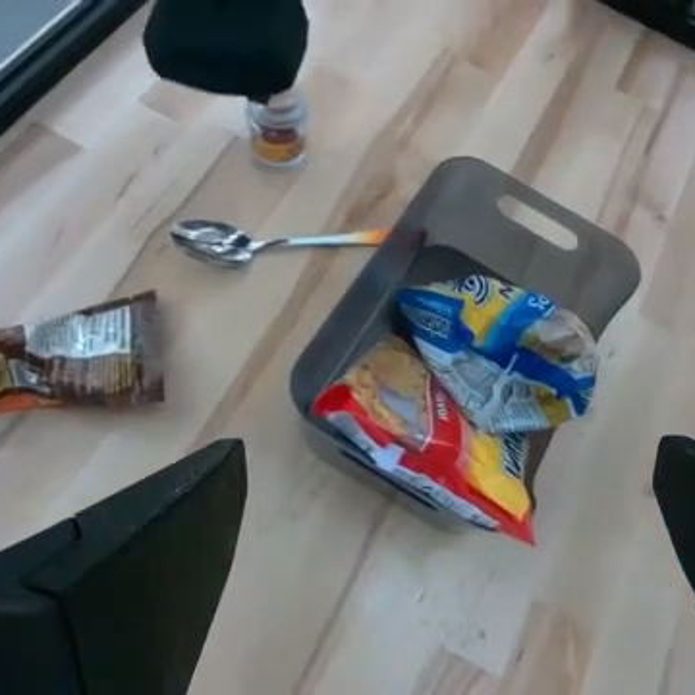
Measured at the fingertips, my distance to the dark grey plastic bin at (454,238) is 13.5 in.
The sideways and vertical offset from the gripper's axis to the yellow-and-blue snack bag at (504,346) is 1.7 in right and 1.9 in down.
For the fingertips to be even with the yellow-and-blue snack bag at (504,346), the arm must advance 7.7 in.
